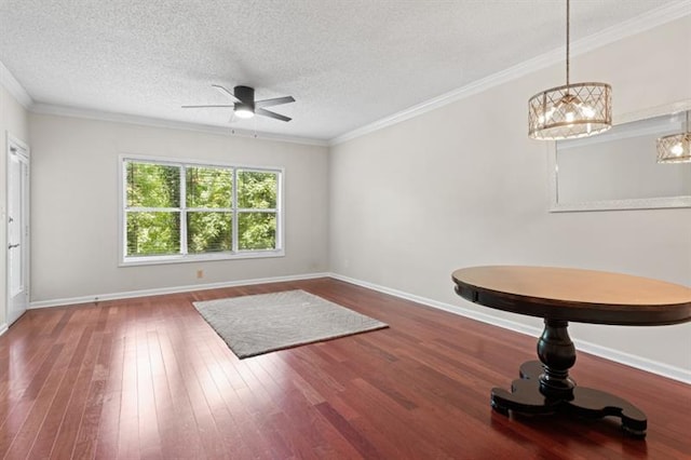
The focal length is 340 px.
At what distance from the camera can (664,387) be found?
2322mm

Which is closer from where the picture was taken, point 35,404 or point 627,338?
point 35,404

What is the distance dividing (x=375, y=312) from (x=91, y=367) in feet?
9.20

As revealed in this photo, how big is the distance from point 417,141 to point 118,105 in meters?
4.00

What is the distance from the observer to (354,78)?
12.0 feet

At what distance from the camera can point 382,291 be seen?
17.4 feet

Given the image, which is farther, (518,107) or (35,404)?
(518,107)

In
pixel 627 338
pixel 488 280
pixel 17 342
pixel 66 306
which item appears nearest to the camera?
pixel 488 280

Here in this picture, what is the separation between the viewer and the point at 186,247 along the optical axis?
5496mm

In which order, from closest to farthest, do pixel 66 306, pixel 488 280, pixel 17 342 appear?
pixel 488 280 < pixel 17 342 < pixel 66 306

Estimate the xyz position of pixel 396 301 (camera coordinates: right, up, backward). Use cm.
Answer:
(71, -99, -471)

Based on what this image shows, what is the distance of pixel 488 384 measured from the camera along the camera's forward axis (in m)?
2.37

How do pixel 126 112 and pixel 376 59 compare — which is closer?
pixel 376 59

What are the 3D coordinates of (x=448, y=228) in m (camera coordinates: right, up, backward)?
(1.27, 0.02, -4.20)

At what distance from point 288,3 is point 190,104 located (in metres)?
2.61

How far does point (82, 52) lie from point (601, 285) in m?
4.37

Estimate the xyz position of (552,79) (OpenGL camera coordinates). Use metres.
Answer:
(1.91, 1.39, -3.14)

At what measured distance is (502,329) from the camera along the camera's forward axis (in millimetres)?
3516

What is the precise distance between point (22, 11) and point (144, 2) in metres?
0.94

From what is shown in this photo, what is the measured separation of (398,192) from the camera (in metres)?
5.00

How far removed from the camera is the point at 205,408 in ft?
6.84

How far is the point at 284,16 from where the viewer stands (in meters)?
2.54

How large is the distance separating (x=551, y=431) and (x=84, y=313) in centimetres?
490
